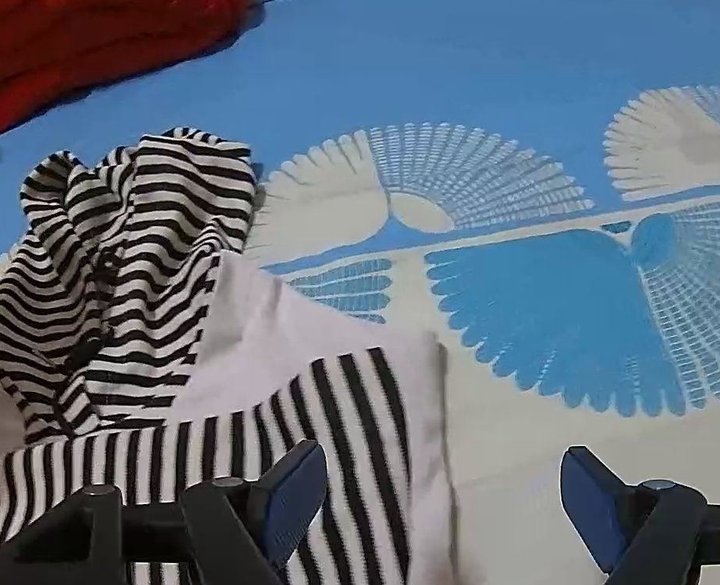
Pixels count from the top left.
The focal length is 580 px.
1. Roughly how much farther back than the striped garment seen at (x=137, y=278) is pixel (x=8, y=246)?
Approximately 13.4 cm.
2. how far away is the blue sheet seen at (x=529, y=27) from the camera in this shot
I'd estimate 59.0 cm.
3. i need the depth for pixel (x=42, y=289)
The depth is 42.7 cm.
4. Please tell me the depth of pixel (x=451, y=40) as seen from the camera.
Estimated at 59.5 cm.
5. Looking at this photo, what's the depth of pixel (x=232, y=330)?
Estimated at 35.9 cm.
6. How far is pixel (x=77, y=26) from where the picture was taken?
Depth: 64.1 cm.
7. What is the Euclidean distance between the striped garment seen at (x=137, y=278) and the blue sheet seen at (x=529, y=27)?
Estimated: 48.6 cm.
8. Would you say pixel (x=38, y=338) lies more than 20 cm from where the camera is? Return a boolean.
true
